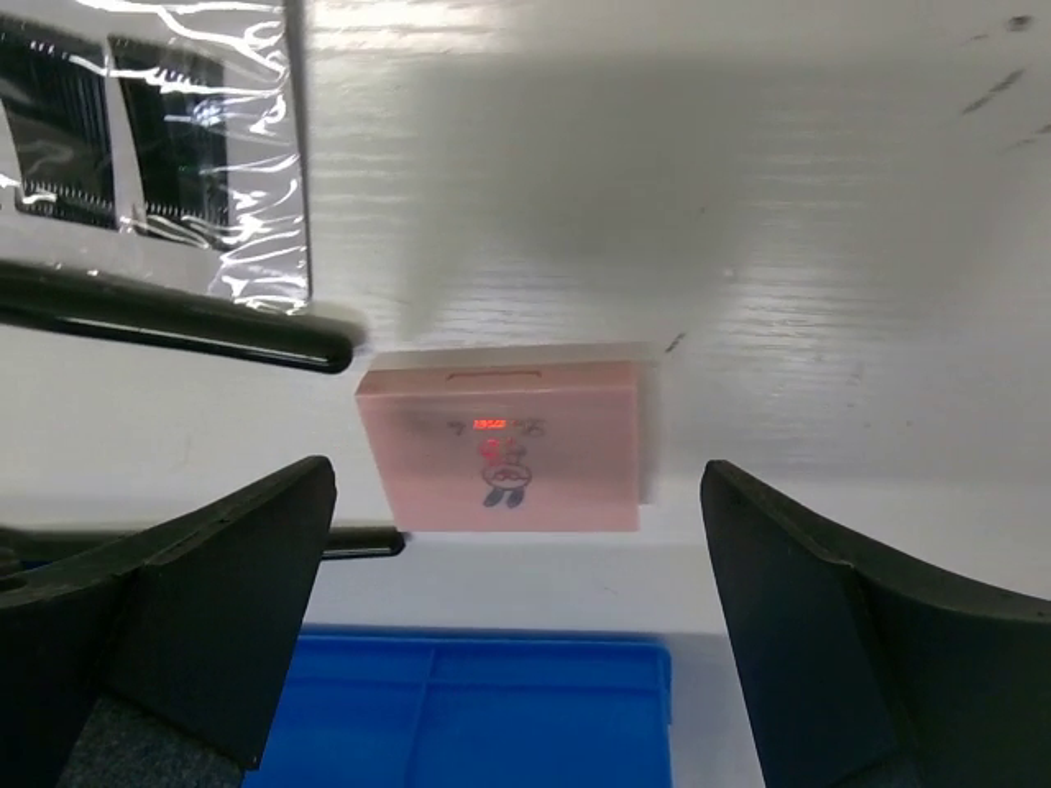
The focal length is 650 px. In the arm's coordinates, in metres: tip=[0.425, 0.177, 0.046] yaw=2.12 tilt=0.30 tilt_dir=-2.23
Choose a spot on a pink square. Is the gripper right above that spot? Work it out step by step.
Pink square: pixel (503, 447)
Going straight down, the gripper lands at: (528, 415)
Offset right in the image ≈ -0.007 m
Offset up in the image ≈ -0.011 m
Image right, in the arm's axes = (cos(yaw), sin(yaw)) = (cos(2.12), sin(2.12)) = (-0.522, 0.853)
Image up, in the arm's axes = (-sin(yaw), cos(yaw)) = (-0.853, -0.522)
Move = offset right × image right + offset up × image up = -0.007 × (-0.522, 0.853) + (-0.011) × (-0.853, -0.522) = (0.013, 0.000) m
Target = tip + move = (0.425, 0.177) + (0.013, 0.000) = (0.438, 0.177) m
Length of the move = √(0.013² + 0.000²) = 0.013 m
Lined up (within 0.02 m)? 0.013 < 0.02, so yes
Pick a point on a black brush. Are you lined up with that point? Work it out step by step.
Black brush: pixel (183, 327)
Going straight down, the gripper lands at: (528, 415)
Offset right in the image ≈ -0.087 m
Offset up in the image ≈ 0.023 m
Image right, in the arm's axes = (cos(yaw), sin(yaw)) = (cos(2.12), sin(2.12)) = (-0.522, 0.853)
Image up, in the arm's axes = (-sin(yaw), cos(yaw)) = (-0.853, -0.522)
Move = offset right × image right + offset up × image up = -0.087 × (-0.522, 0.853) + 0.023 × (-0.853, -0.522) = (0.026, -0.086) m
Target = tip + move = (0.425, 0.177) + (0.026, -0.086) = (0.451, 0.091) m
Length of the move = √(0.026² + (-0.086)²) = 0.090 m
Lined up (within 0.02 m)? 0.090 ≥ 0.02, so no
